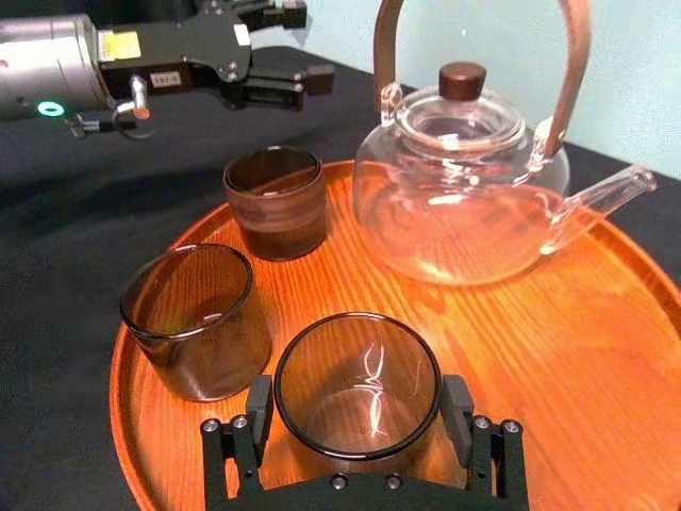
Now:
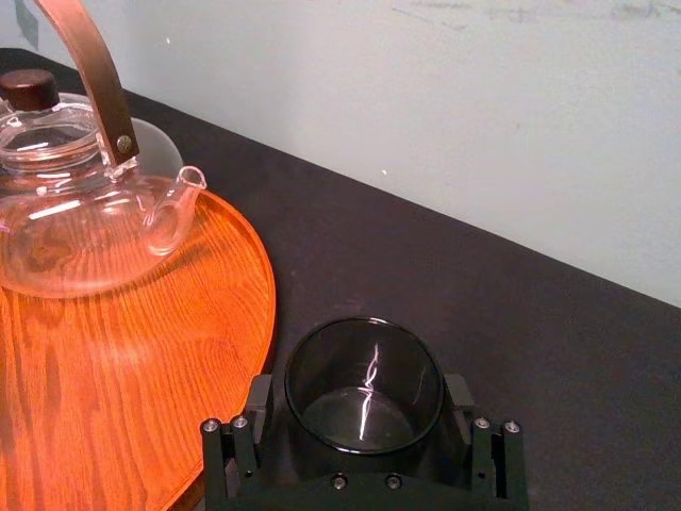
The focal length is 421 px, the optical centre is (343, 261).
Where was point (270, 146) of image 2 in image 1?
[572, 145]
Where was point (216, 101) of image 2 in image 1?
[511, 97]
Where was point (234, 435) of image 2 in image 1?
on the gripper
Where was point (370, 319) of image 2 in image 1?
out of view
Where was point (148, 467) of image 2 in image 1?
[610, 480]
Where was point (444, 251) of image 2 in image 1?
out of view
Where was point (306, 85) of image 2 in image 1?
[657, 79]
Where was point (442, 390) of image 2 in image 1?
on the gripper
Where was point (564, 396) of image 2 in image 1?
out of view
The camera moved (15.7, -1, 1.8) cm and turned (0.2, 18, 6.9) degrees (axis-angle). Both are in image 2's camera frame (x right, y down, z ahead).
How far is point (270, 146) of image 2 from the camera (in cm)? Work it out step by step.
Match in image 1: (572, 145)
Lens distortion: small
With the camera's turn undone = (572, 145) rotated by (-0.2, -18, -6.9) degrees = (408, 142)
Disparity in x = 408 − 270 = 138 px
Pixels from centre = 408 − 343 = 65 px
Depth = (focal length × move right − pixels from centre × move ahead) ÷ disparity = (421 × 15.7 − 65 × 1.8) ÷ 138 = (6609.7 − 117) ÷ 138 = 6492.7 ÷ 138 = 47.0 cm
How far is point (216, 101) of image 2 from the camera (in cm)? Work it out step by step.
Match in image 1: (511, 97)
Lens distortion: small
With the camera's turn undone = (511, 97) rotated by (-0.2, -18, -6.9) degrees = (352, 99)
Disparity in x = 352 − 216 = 136 px
Pixels from centre = 352 − 343 = 9 px
Depth = (focal length × move right − pixels from centre × move ahead) ÷ disparity = (421 × 15.7 − 9 × 1.8) ÷ 136 = (6609.7 − 16.2) ÷ 136 = 6593.5 ÷ 136 = 48.5 cm
